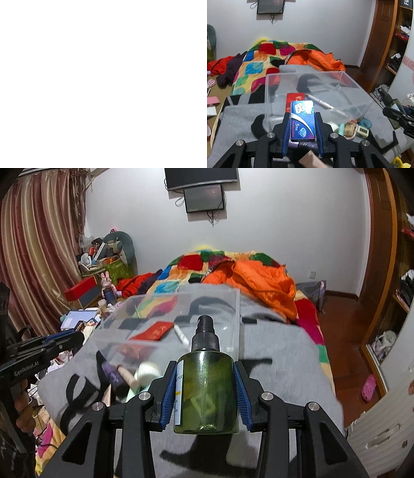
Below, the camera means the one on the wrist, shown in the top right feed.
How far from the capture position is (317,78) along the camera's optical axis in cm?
34.1

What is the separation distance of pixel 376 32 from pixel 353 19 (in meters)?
0.578

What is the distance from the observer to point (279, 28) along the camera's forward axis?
4.844ft

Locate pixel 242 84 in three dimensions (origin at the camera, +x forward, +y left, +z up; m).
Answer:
(0.491, 0.371, -0.001)

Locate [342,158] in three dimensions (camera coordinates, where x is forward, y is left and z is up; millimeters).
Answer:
(49, -20, -44)

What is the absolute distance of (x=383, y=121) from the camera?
0.276 m

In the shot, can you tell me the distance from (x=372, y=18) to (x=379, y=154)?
270.4 centimetres

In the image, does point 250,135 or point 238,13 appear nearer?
point 250,135

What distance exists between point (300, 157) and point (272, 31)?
1.747m

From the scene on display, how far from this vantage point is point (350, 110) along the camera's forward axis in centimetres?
22.2

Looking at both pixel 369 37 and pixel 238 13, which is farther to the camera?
pixel 369 37

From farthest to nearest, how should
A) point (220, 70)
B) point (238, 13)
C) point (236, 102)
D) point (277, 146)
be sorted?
point (238, 13) > point (220, 70) > point (236, 102) > point (277, 146)

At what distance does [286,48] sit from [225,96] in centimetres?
64.8

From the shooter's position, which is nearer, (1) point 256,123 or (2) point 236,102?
(1) point 256,123

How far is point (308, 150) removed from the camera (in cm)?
16.7

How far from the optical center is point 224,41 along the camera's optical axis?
1185mm

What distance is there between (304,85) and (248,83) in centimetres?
35.1

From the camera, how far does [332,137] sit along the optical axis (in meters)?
0.072

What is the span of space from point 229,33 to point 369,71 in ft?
9.457

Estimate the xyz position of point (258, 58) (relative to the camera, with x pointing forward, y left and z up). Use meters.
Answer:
(0.693, 0.384, 0.191)

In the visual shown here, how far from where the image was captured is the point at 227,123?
19.2cm

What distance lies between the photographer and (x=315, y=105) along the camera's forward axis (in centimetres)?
30.5

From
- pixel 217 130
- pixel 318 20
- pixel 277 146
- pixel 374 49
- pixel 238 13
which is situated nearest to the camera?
pixel 277 146
